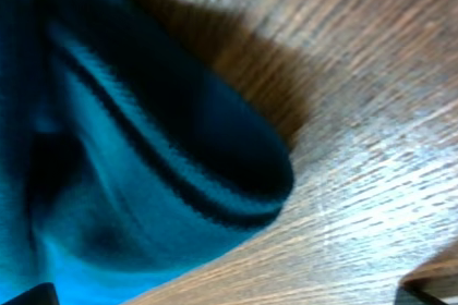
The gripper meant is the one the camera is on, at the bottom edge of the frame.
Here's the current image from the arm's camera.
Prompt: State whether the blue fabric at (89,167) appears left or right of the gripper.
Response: left

